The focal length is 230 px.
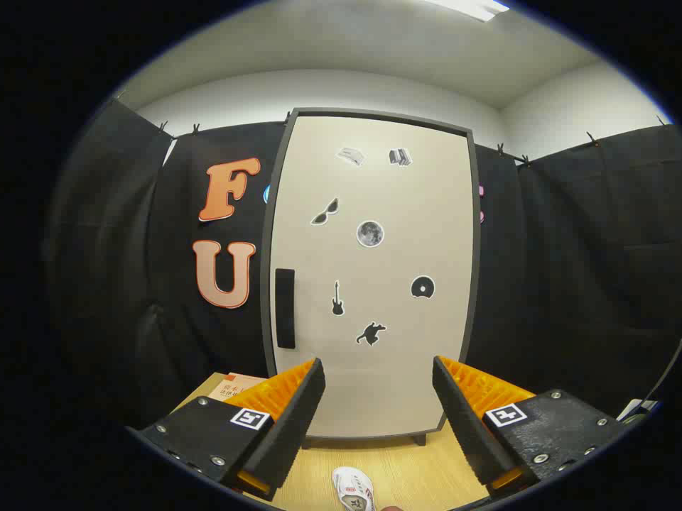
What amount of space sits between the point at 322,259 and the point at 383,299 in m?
0.125

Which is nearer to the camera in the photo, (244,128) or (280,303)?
(280,303)

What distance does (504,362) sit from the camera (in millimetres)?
854

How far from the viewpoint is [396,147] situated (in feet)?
1.256

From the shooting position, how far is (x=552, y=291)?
748 millimetres

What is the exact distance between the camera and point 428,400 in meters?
0.368

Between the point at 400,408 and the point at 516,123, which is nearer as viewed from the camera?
the point at 400,408

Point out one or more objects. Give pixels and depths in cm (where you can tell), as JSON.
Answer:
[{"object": "wooden table", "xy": [410, 468]}, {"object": "cabinet door", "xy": [372, 277], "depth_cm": 37.2}, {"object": "small white packet", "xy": [352, 488]}, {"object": "ceiling light", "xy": [474, 6]}, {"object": "cardboard box", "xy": [236, 387], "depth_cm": 56.4}]

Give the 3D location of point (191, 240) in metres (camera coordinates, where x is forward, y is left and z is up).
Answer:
(0.903, 0.685, 0.086)

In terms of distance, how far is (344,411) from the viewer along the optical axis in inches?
14.39

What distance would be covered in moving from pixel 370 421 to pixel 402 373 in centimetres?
16.1

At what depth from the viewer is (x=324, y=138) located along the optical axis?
0.382 metres

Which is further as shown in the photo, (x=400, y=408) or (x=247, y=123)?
(x=247, y=123)

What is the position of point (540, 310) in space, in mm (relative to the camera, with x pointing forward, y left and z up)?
(789, -949, -301)

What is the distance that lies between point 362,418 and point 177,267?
1.012 meters

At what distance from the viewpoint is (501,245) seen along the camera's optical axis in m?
0.915

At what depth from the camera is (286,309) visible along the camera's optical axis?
0.351 meters

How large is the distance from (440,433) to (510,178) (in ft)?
4.474
